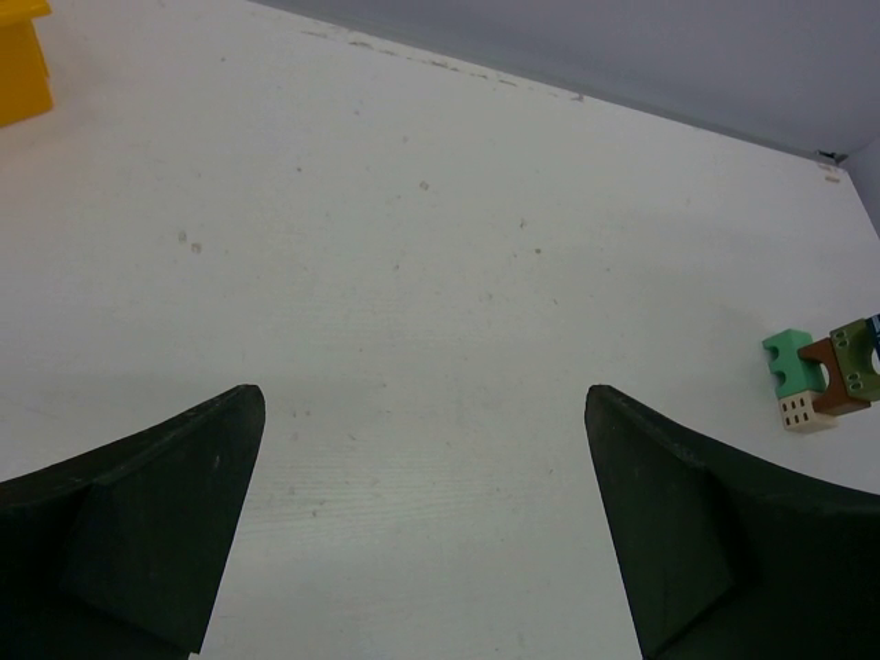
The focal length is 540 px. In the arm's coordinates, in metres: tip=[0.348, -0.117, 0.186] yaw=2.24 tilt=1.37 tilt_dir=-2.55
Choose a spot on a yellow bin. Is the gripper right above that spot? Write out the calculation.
Yellow bin: pixel (25, 96)
Where the gripper would land: (314, 531)
Offset right in the image: about -0.209 m
Offset up in the image: about 0.235 m
Image right, in the arm's axes = (cos(yaw), sin(yaw)) = (cos(2.24), sin(2.24)) = (-0.620, 0.784)
Image up, in the arm's axes = (-sin(yaw), cos(yaw)) = (-0.784, -0.620)
Move = offset right * image right + offset up * image up = -0.209 * (-0.620, 0.784) + 0.235 * (-0.784, -0.620) = (-0.055, -0.310) m
Goal = tip + move = (0.348, -0.117) + (-0.055, -0.310) = (0.293, -0.427) m
Distance to move = sqrt((-0.055)^2 + (-0.310)^2) = 0.315 m
Lined up (within 0.02 m)? 0.315 >= 0.02, so no
